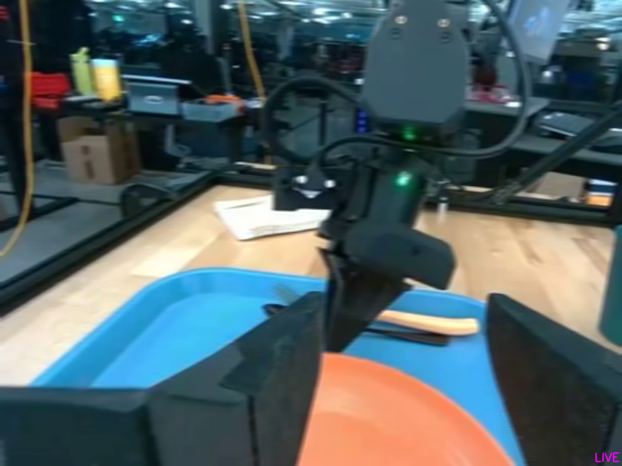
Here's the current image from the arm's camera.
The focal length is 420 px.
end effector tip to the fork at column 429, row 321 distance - 30.7 cm.
